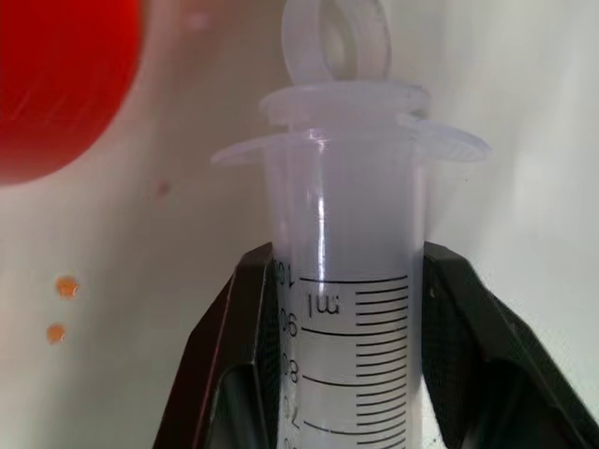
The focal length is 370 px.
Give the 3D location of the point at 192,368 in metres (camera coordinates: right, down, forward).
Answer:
(-0.016, 0.023, 0.060)

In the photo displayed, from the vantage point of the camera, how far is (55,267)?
0.367ft

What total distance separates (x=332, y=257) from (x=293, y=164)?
0.020m

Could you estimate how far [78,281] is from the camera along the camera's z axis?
11.2 centimetres

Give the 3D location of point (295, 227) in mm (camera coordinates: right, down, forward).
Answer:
(0, 1, 75)

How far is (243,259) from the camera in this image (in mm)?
84

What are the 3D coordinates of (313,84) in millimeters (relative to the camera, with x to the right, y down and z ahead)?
(4, -27, 72)

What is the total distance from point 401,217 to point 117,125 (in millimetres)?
82

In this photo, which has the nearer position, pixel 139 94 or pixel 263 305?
pixel 263 305

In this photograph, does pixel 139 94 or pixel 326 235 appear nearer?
pixel 326 235

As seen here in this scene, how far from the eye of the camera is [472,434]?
0.064 metres

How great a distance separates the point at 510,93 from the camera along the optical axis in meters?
0.096

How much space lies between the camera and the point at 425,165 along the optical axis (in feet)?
0.261

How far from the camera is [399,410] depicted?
0.079 metres

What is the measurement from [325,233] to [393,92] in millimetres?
33

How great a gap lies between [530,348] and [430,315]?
0.019 meters

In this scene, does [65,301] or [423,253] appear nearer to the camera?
[423,253]

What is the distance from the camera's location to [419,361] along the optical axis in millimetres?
79

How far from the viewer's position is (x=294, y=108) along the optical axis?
2.94 inches

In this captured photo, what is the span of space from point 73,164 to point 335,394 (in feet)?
0.313
